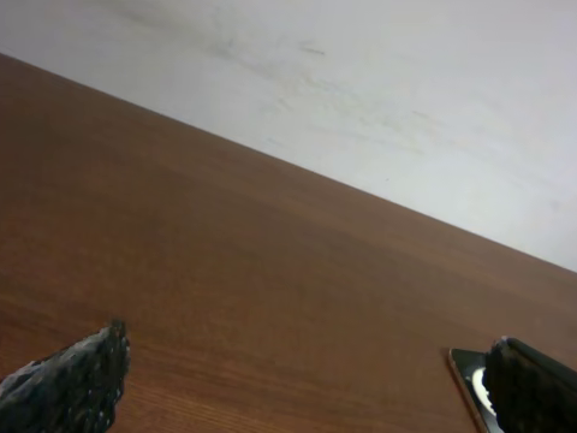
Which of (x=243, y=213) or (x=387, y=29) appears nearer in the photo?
(x=243, y=213)

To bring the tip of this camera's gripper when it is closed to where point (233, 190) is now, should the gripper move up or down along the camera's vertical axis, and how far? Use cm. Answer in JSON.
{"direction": "up", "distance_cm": 6.7}

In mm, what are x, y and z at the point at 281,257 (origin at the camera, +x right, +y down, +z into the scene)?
(-6, 44, 417)

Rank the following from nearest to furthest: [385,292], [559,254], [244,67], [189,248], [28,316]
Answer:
[28,316]
[189,248]
[385,292]
[244,67]
[559,254]

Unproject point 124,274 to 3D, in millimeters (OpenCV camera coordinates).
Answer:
(-133, 48, 327)

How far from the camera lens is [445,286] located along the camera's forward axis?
0.477m

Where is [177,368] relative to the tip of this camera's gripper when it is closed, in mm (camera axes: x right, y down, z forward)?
(-81, 71, 178)

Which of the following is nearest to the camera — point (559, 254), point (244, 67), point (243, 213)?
point (243, 213)

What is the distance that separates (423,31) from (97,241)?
475 millimetres

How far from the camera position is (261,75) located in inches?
22.68

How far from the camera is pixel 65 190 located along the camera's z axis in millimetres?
392

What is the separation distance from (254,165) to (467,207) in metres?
0.355

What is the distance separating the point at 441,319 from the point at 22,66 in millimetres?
674

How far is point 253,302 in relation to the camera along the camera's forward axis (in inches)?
13.74

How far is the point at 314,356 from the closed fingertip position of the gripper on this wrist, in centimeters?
23.9

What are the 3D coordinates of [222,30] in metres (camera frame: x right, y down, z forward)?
(-0.091, -0.262, 0.555)

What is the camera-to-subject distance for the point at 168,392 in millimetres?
257

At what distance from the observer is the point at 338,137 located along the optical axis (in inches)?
23.80

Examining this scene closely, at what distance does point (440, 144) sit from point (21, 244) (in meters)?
0.536

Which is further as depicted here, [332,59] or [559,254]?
[559,254]

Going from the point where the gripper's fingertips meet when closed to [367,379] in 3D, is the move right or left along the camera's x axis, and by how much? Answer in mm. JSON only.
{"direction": "right", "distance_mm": 60}

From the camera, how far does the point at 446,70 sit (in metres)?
0.537

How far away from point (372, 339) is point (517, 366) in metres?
0.286

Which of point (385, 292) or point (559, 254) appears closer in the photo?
point (385, 292)

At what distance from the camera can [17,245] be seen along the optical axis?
0.317 meters

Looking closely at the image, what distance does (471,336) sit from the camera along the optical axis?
0.410m

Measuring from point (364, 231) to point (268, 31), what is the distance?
0.308 m
